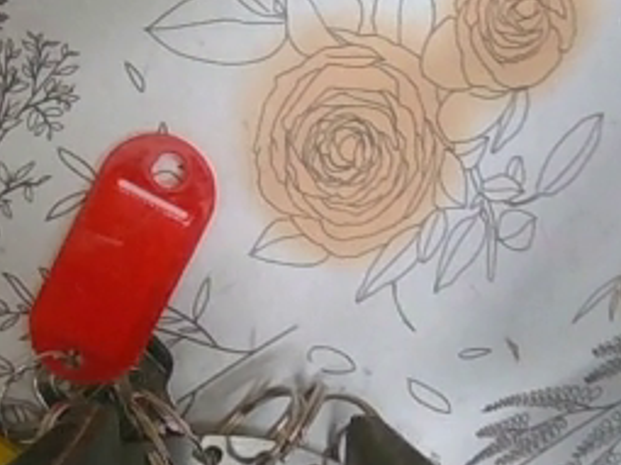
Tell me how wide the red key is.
approx. 0.022 m
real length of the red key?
approx. 0.049 m
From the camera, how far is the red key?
approx. 0.174 m
